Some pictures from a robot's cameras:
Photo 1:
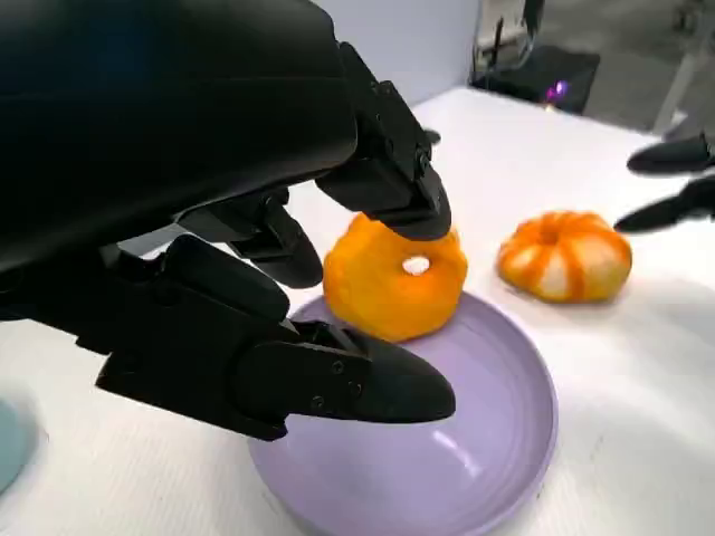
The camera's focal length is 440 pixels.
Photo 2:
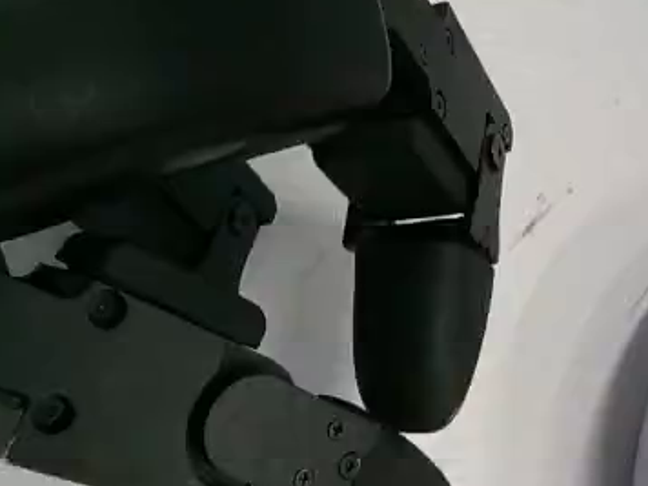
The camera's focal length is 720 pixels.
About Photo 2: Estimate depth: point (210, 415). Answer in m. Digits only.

0.091

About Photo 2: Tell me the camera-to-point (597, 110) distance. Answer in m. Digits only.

0.231

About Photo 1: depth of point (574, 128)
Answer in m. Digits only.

0.594

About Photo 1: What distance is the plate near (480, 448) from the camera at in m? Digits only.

0.277

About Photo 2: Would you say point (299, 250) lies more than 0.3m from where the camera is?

no

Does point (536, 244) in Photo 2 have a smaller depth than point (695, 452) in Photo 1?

yes

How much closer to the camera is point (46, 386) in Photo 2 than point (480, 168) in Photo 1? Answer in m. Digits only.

0.454

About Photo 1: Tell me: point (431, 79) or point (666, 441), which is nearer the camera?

point (666, 441)

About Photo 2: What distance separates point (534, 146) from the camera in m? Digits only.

0.220

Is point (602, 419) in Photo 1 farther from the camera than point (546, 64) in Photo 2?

yes

